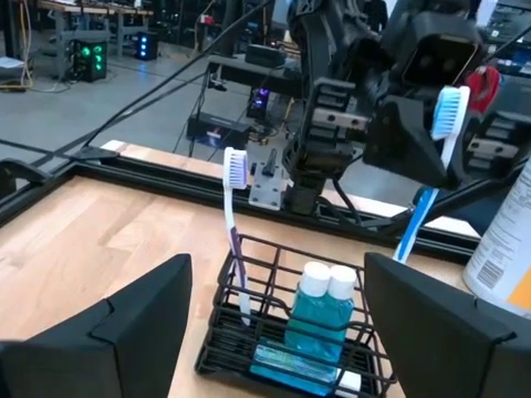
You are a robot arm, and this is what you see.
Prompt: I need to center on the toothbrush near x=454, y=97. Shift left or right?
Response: Right!

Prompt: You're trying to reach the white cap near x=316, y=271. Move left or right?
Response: I'd say right.

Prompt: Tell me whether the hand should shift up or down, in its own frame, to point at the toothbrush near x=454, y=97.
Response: Move the gripper up.

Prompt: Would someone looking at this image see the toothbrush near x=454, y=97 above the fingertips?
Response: Yes.

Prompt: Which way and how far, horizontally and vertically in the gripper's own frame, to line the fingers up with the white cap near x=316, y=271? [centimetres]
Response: Go 5.1 cm right and 9.8 cm down.

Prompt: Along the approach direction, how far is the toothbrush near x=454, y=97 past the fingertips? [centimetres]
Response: 13.2 cm.

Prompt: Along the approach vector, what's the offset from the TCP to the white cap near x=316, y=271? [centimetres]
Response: That'd be 16.1 cm.

